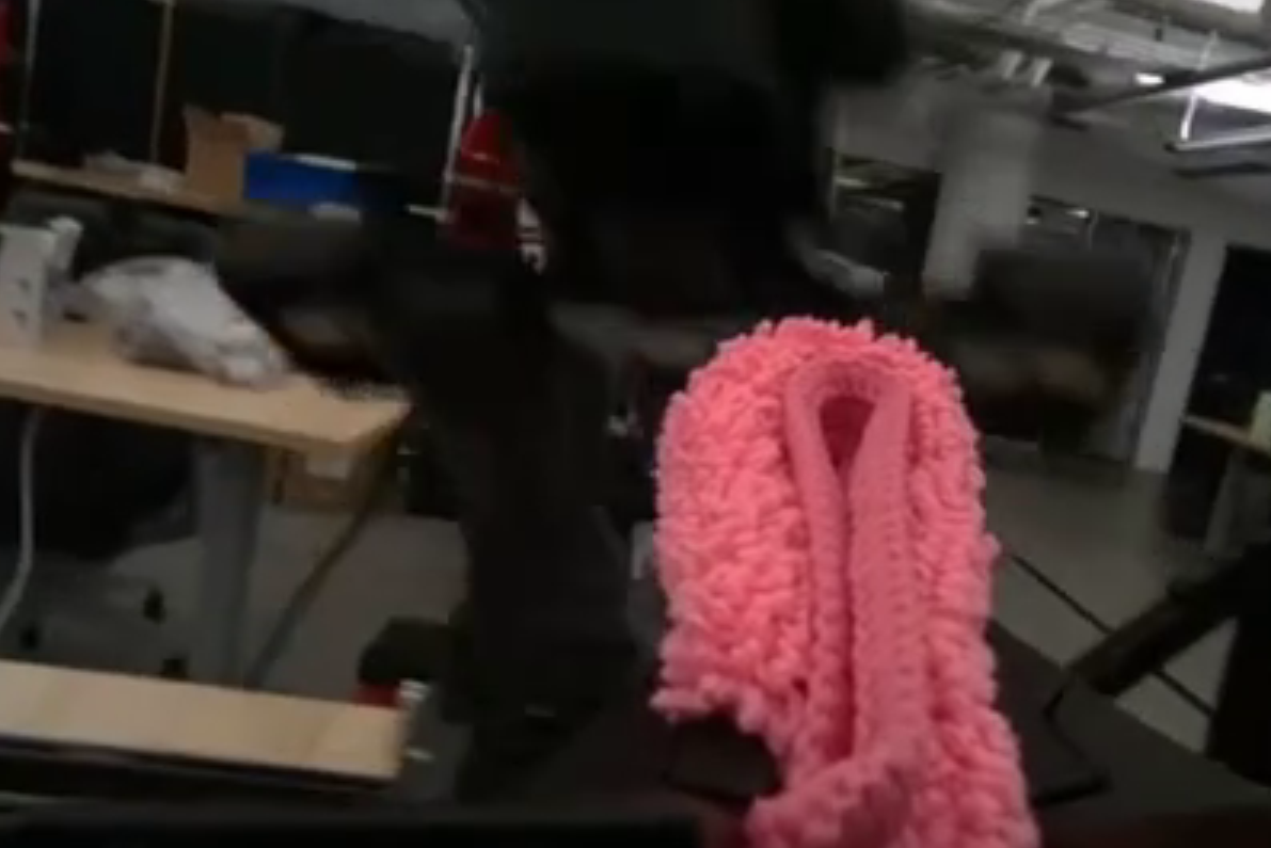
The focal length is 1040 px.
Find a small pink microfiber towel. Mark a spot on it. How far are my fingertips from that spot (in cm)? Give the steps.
Where the fingertips would meet: pixel (833, 606), depth ≈ 11.0 cm
Small pink microfiber towel: pixel (827, 545), depth ≈ 8.3 cm
Forward = object depth - fingertip depth = 8.3 - 11.0 = -2.7 cm
Right of the fingertips ≈ -0.3 cm
Down from the fingertips ≈ -0.9 cm
Distance = √(forward² + right² + down²) = √((-2.7)² + (-0.3)² + (-0.9)²) = 2.9 cm
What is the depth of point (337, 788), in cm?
52.6
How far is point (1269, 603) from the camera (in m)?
0.497
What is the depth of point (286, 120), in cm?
368.5
